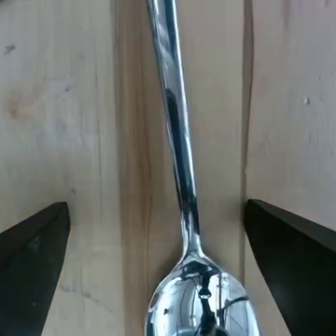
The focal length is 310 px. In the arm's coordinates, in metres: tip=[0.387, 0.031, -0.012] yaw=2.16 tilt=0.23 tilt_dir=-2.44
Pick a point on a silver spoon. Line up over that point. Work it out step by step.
Silver spoon: pixel (186, 224)
Going straight down, the gripper lands at: (164, 218)
Gap right in the image ≈ 0.007 m
Gap up in the image ≈ -0.001 m
Image right, in the arm's axes = (cos(yaw), sin(yaw)) = (cos(2.16), sin(2.16)) = (-0.556, 0.831)
Image up, in the arm's axes = (-sin(yaw), cos(yaw)) = (-0.831, -0.556)
Move = gap right × image right + gap up × image up = 0.007 × (-0.556, 0.831) + (-0.001) × (-0.831, -0.556) = (-0.003, 0.006) m
Goal = tip + move = (0.387, 0.031) + (-0.003, 0.006) = (0.384, 0.037) m
Distance to move = √((-0.003)² + 0.006²) = 0.007 m
Lined up already (within 0.02 m)? 0.007 < 0.02, so yes
